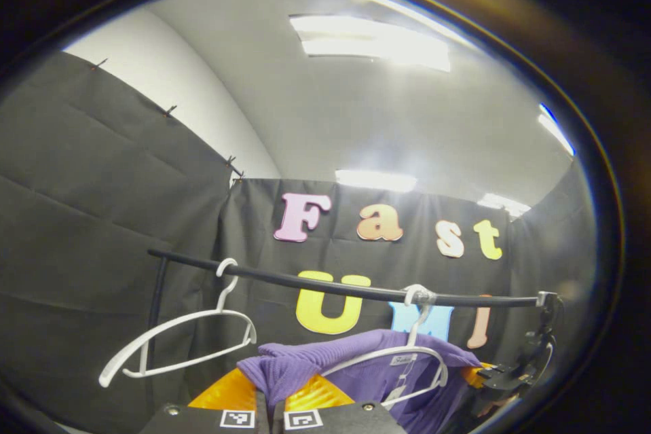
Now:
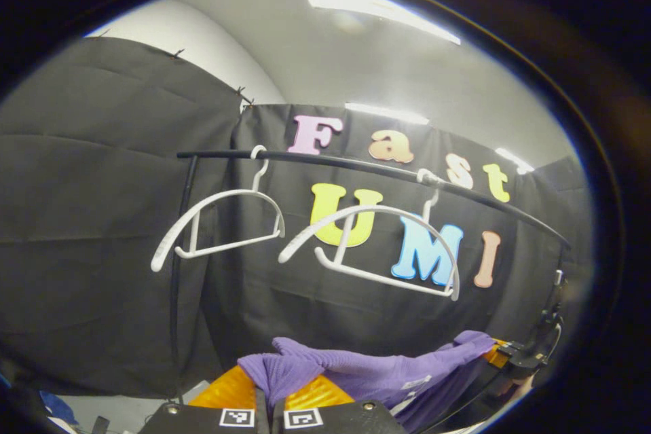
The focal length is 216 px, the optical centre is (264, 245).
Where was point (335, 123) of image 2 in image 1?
[323, 201]
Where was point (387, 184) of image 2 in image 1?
[376, 268]
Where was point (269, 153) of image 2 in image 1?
[239, 268]
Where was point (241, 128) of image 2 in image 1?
[229, 206]
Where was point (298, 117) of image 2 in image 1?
[286, 196]
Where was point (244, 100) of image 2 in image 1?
[234, 172]
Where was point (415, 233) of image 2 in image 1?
[403, 316]
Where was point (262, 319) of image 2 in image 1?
hidden
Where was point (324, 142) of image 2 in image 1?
[311, 224]
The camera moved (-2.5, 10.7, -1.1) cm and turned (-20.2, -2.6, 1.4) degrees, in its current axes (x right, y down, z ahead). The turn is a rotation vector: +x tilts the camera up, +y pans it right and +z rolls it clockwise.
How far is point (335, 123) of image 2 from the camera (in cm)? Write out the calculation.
Same point in image 1: (323, 201)
Lens distortion: too large to triangulate
Estimated depth ≈ 99.9 cm
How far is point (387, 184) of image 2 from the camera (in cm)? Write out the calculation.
Same point in image 1: (376, 268)
Lens distortion: too large to triangulate
Estimated depth ≈ 89.3 cm
